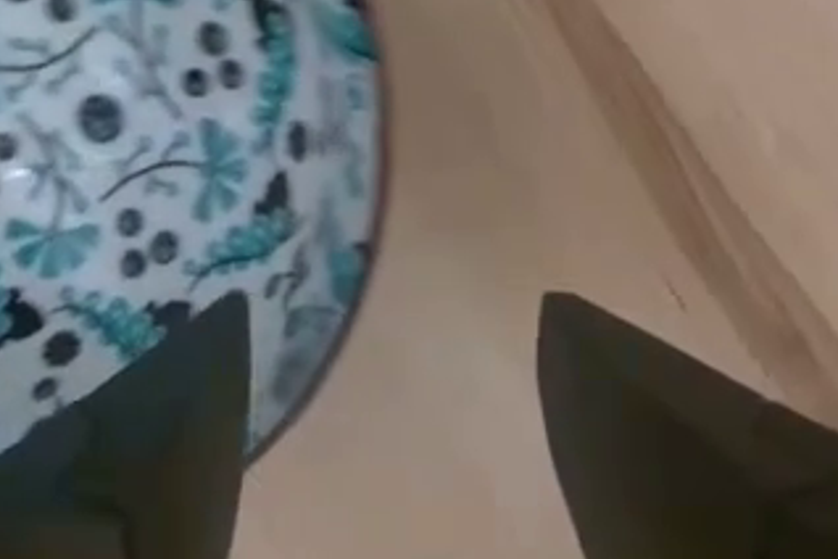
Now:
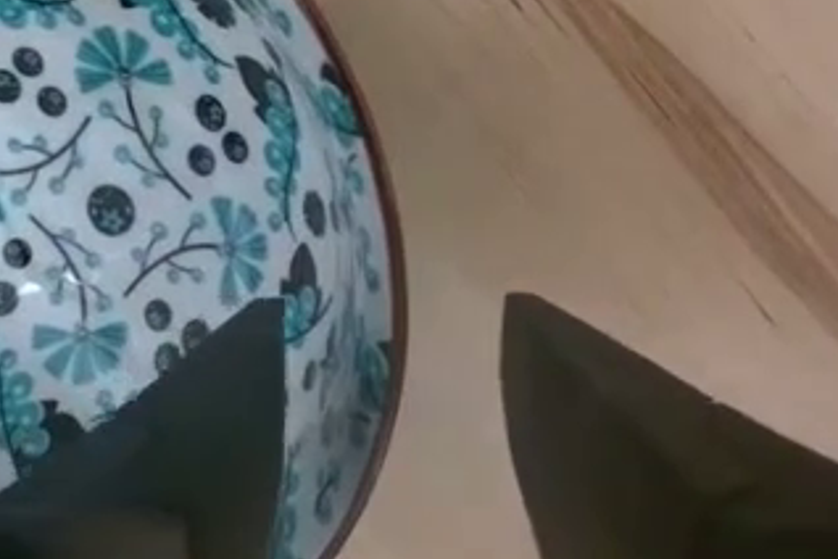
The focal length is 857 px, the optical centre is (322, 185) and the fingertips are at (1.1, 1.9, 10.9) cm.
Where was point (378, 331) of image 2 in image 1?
[355, 234]
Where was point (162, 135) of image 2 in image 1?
[161, 54]
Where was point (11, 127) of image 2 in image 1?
[18, 26]
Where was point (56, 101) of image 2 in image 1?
[65, 8]
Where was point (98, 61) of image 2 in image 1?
out of view
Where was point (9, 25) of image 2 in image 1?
out of view
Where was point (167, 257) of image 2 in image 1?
[147, 169]
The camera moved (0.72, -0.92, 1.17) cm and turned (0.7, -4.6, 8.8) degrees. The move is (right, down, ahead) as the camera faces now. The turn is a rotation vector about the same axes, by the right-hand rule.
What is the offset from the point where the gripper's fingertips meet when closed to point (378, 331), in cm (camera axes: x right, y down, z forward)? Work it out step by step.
Same point in image 1: (355, 234)
Lens distortion: small
With the camera's turn undone = (355, 234) rotated by (-0.7, 4.6, -8.8) degrees = (432, 234)
Shift in y = 234 - 331 = -97 px
Pixels from centre = 234 - 185 = 49 px
Depth = (focal length * move down - pixels from centre * move ahead) / shift = (857 * (-0.92) - 49 * 1.17) / (-97) = (-788.44 - 57.33) / (-97) = -845.77 / (-97) = 8.7 cm
Right of the camera = (x - centre x) * depth / focal length = (378 - 322) * 8.7 / 857 = 0.6 cm
Down from the camera = (y - centre y) * depth / focal length = (331 - 185) * 8.7 / 857 = 1.5 cm
From the fingertips = (right, down, depth) - fingertips = (0.6, 1.5, 8.7) - (1.1, 1.9, 10.9) = (-0.5, -0.4, -2.2) cm
Would closing now pinch that exact spot? maybe
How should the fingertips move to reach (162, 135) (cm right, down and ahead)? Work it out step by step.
Same point in image 1: (161, 54)
Lens distortion: small
With the camera's turn undone = (161, 54) rotated by (-0.7, 4.6, -8.8) degrees = (214, 87)
Shift in x = 214 - 162 = 52 px
Pixels from centre = 214 - 322 = -108 px
Depth = (focal length * move right - pixels from centre * move ahead) / shift = (857 * 0.72 - (-108) * 1.17) / 52 = (617.04 - (-126.36)) / 52 = 743.4 / 52 = 14.3 cm
Right of the camera = (x - centre x) * depth / focal length = (162 - 322) * 14.3 / 857 = -2.7 cm
Down from the camera = (y - centre y) * depth / focal length = (135 - 185) * 14.3 / 857 = -0.8 cm
From the fingertips = (right, down, depth) - fingertips = (-2.7, -0.8, 14.3) - (1.1, 1.9, 10.9) = (-3.8, -2.7, 3.4) cm
Would closing now pinch that exact spot? no
